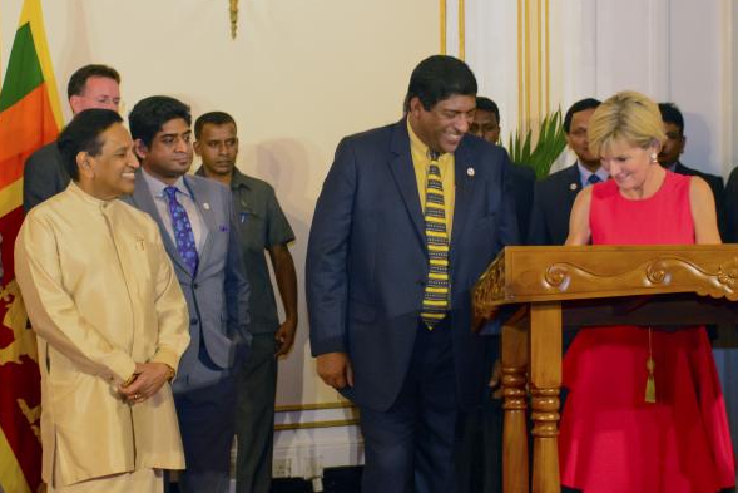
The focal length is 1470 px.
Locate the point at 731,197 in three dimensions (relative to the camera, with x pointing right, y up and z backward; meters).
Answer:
(1.47, 0.20, -6.03)

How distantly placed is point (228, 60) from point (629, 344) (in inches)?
118

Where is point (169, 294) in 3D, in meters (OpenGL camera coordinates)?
(-0.55, -0.13, -4.08)

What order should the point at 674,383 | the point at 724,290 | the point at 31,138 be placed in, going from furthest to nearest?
the point at 31,138 → the point at 674,383 → the point at 724,290

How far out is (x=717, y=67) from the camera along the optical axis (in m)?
6.53

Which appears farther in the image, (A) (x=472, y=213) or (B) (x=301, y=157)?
(B) (x=301, y=157)

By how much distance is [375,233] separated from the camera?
4026mm

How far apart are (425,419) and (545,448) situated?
29.2 inches

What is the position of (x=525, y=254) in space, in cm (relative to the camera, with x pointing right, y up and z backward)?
(33, -2, -313)

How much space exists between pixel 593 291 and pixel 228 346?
1.57 metres

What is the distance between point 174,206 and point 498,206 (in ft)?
3.19

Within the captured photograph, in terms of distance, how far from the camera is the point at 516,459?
3.78 metres

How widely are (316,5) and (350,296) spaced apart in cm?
268

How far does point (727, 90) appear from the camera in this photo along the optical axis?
21.3 ft

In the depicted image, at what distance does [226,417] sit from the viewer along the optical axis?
441 cm

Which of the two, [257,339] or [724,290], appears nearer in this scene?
[724,290]

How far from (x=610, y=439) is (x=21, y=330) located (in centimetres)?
246

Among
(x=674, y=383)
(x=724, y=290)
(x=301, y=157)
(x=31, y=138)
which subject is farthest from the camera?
(x=301, y=157)

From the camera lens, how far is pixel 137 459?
155 inches

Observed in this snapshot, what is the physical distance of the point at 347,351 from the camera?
4.10 meters

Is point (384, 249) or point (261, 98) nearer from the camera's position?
point (384, 249)

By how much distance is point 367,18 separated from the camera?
21.4ft

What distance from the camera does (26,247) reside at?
3.87m
